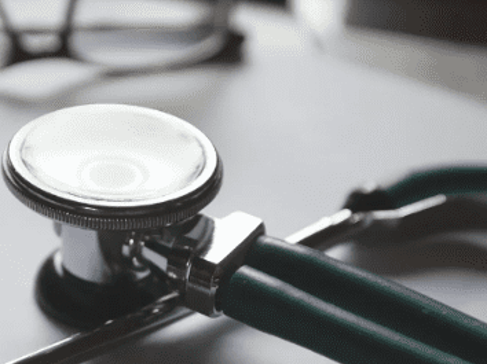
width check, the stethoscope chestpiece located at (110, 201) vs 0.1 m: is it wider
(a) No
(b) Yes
a
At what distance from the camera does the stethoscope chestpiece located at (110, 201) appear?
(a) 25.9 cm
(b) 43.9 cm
a
